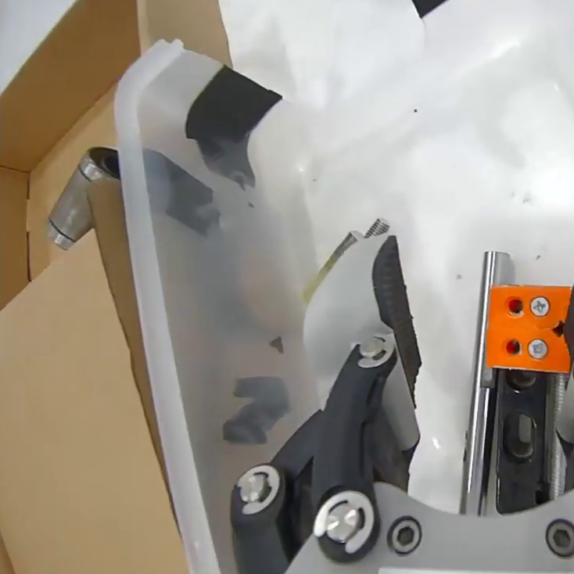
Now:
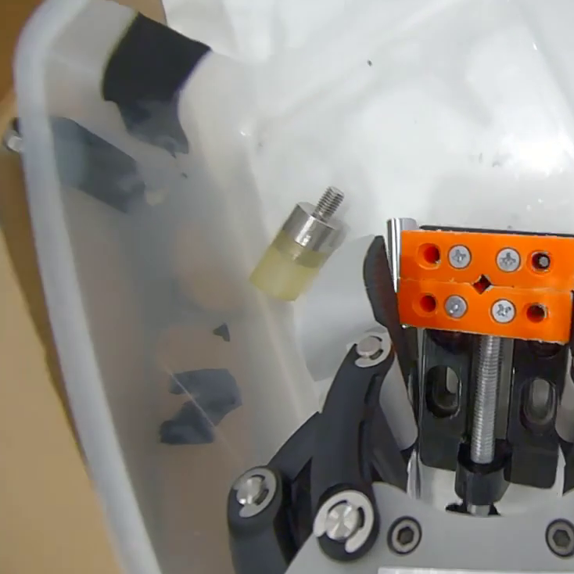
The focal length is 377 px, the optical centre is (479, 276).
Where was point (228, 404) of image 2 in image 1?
[281, 409]
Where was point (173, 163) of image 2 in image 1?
[242, 194]
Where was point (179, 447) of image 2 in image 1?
[238, 446]
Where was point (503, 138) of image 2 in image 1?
[534, 177]
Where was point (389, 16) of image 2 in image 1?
[434, 71]
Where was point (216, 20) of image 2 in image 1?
[278, 68]
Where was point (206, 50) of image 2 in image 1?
[279, 98]
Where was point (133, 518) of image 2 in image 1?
[197, 508]
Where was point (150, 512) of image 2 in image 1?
[212, 503]
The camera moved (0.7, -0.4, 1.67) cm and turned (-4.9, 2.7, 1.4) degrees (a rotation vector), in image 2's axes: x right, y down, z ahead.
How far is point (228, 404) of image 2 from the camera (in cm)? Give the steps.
In image 1: (281, 409)
Lens distortion: too large to triangulate
Depth by eye ≈ 15.3 cm
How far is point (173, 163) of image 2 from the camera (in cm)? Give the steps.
In image 1: (242, 194)
Lens distortion: too large to triangulate
Depth by eye ≈ 17.2 cm
